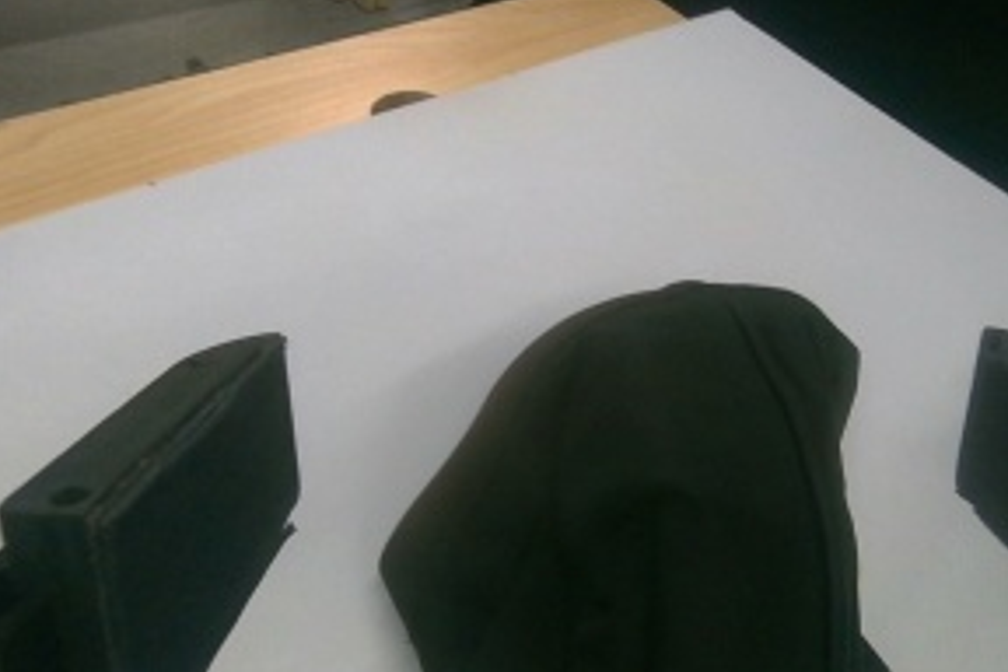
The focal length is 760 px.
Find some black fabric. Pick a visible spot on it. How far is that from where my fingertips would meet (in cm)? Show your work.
Where the fingertips would meet: pixel (611, 369), depth ≈ 11.4 cm
Black fabric: pixel (621, 554), depth ≈ 16.2 cm
Forward = object depth - fingertip depth = 16.2 - 11.4 = 4.8 cm
Right of the fingertips ≈ 0.6 cm
Down from the fingertips ≈ 4.3 cm
Straight-line distance = √(forward² + right² + down²) = √(4.8² + 0.6² + 4.3²) = 6.5 cm
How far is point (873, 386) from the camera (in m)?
0.323
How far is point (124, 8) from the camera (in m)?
1.437
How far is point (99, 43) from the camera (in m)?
1.355
